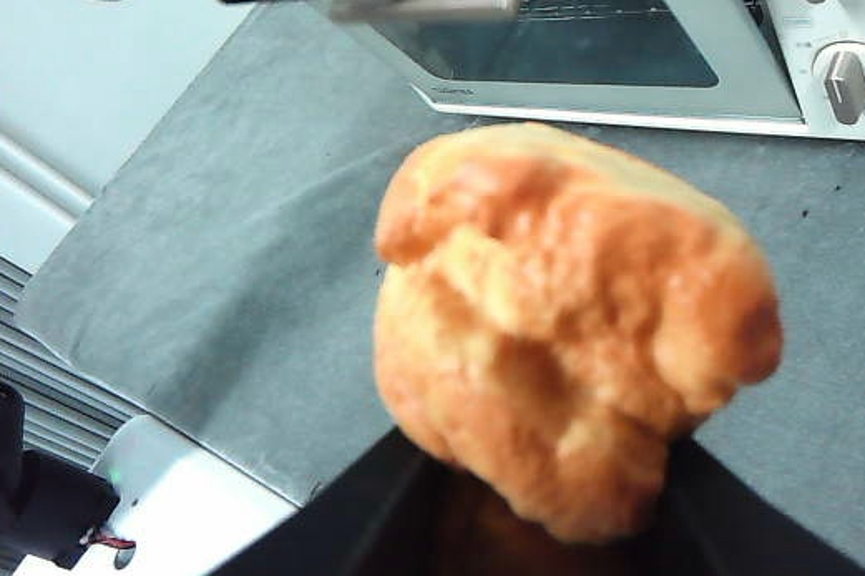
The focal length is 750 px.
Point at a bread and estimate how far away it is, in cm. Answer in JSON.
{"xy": [566, 319], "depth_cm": 8.2}
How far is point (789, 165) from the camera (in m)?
0.431
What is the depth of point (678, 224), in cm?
8.6
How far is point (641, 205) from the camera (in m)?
0.086
